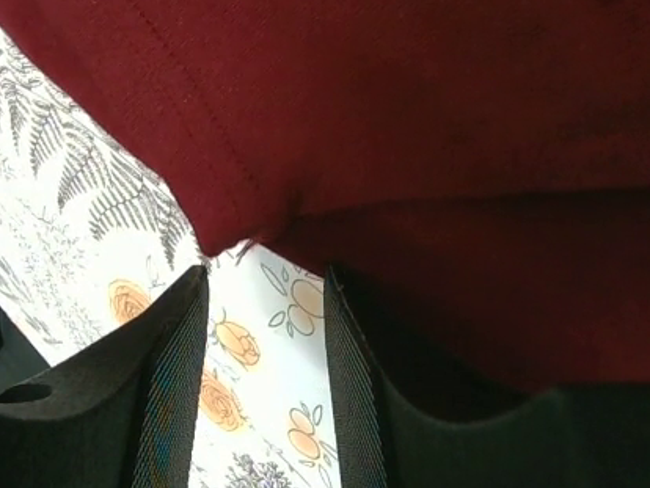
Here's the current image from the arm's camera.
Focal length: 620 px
What's the distance from my viewpoint to pixel x=43, y=411? No need to be exact. Say it as you would aloud.
Six centimetres
What's the depth to pixel x=365, y=305? No need to be exact. Say it as you would aloud.
Twelve centimetres
what depth is pixel x=217, y=44 at
No need to be exact. Say it as you would aloud.
Thirteen centimetres
please estimate depth for pixel x=310, y=446
No need to be exact. Say it as you would aloud.
Twenty centimetres
Not the pixel distance, the real one: how far is pixel x=310, y=446 from pixel x=533, y=211? No need to be exact. Say it as you would aloud.
Twelve centimetres
